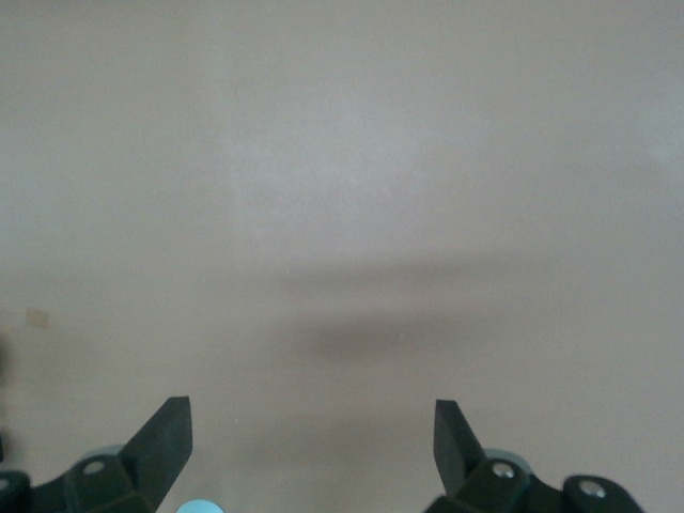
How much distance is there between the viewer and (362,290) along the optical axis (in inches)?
21.36

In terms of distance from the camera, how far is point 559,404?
1.827 ft

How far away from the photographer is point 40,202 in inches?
21.07

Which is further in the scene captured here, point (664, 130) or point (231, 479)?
point (231, 479)

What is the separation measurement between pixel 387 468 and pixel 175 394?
310mm

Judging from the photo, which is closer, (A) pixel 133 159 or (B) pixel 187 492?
(A) pixel 133 159

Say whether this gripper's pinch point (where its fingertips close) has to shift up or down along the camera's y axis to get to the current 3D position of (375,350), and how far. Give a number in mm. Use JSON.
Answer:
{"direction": "down", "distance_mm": 63}

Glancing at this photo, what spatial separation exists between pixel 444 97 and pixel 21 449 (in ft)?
2.45

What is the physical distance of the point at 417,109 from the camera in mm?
514

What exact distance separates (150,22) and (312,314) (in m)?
0.42

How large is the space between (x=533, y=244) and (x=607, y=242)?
0.10 meters

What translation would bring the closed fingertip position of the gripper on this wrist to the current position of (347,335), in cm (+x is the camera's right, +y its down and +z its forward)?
(1.5, 4.2, 38.6)

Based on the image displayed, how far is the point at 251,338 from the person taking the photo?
1.814 ft

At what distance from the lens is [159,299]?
0.55m

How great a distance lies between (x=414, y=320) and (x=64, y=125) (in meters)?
0.52

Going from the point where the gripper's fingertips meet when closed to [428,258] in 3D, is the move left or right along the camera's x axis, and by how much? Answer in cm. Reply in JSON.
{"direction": "right", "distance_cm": 11.9}

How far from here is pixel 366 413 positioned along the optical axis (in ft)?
1.85

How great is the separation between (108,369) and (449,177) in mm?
524

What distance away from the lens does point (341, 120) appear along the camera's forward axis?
51.7 centimetres

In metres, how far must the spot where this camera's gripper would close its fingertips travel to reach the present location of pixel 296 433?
0.45

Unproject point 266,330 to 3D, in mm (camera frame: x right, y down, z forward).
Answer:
(-104, 97, 551)

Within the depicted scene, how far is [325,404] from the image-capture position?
563 millimetres

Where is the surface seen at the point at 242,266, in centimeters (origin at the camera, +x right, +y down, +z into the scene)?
(-13.4, 1.1, 54.1)

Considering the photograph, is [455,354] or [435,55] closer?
[435,55]

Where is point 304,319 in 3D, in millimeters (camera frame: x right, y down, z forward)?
(-54, 81, 549)
